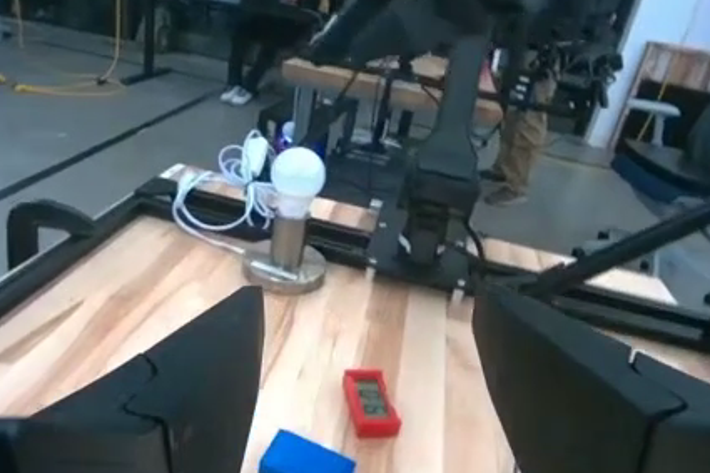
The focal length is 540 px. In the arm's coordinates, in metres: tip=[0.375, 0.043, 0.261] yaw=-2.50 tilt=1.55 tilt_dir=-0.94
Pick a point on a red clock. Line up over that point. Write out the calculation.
Red clock: pixel (378, 423)
Going straight down, the gripper lands: below the picture
Offset right in the picture ≈ 0.072 m
Offset up in the picture ≈ 0.248 m
Picture right, in the arm's axes = (cos(yaw), sin(yaw)) = (cos(-2.50), sin(-2.50)) = (-0.801, -0.598)
Picture up, in the arm's axes = (-sin(yaw), cos(yaw)) = (0.598, -0.801)
Move = offset right · picture right + offset up · picture up = 0.072 · (-0.801, -0.598) + 0.248 · (0.598, -0.801) = (0.091, -0.242) m
Target = tip + move = (0.375, 0.043) + (0.091, -0.242) = (0.466, -0.199) m
Length of the move = √(0.091² + (-0.242)²) = 0.259 m
Lined up before the move (within 0.02 m)? 0.259 ≥ 0.02, so no
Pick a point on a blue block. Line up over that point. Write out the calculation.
Blue block: pixel (299, 465)
Going straight down, the gripper lands: below the picture
Offset right in the picture ≈ 0.012 m
Offset up in the picture ≈ 0.196 m
Picture right, in the arm's axes = (cos(yaw), sin(yaw)) = (cos(-2.50), sin(-2.50)) = (-0.801, -0.598)
Picture up, in the arm's axes = (-sin(yaw), cos(yaw)) = (0.598, -0.801)
Move = offset right · picture right + offset up · picture up = 0.012 · (-0.801, -0.598) + 0.196 · (0.598, -0.801) = (0.108, -0.164) m
Target = tip + move = (0.375, 0.043) + (0.108, -0.164) = (0.483, -0.121) m
Length of the move = √(0.108² + (-0.164)²) = 0.196 m
Lined up before the move (within 0.02 m)? 0.196 ≥ 0.02, so no
